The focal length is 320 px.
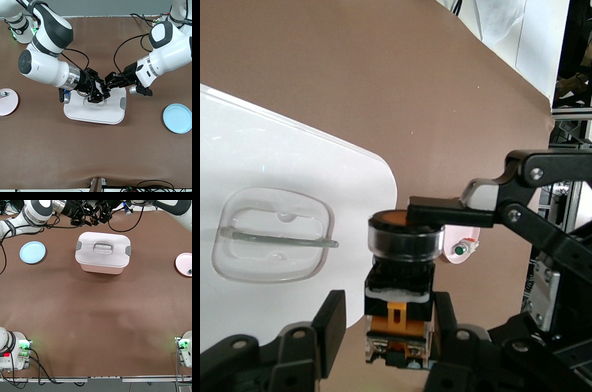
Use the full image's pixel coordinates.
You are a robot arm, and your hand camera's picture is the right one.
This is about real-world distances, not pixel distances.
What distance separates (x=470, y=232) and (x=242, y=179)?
70.8 centimetres

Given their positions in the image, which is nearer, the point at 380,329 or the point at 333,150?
the point at 380,329

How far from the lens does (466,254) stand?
0.88 metres

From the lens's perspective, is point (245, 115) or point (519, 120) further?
point (519, 120)

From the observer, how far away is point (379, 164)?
0.41m

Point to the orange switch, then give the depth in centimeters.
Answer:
[401,306], 13.1 centimeters

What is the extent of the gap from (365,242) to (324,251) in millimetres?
61

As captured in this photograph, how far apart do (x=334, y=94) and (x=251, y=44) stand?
0.14m

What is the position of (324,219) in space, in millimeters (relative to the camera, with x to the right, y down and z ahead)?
(-81, 27, 364)

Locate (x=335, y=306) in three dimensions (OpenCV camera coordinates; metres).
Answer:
(-0.027, 0.050, 0.144)

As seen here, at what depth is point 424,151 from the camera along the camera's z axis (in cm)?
71.2

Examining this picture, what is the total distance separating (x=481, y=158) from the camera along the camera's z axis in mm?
893

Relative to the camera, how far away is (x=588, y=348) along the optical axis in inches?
5.99

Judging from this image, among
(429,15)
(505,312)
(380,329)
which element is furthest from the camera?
(505,312)

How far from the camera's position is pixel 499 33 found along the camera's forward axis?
0.88 metres

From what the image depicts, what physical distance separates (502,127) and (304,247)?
2.602 feet

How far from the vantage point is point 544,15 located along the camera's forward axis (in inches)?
42.76

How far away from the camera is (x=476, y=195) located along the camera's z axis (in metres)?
0.15
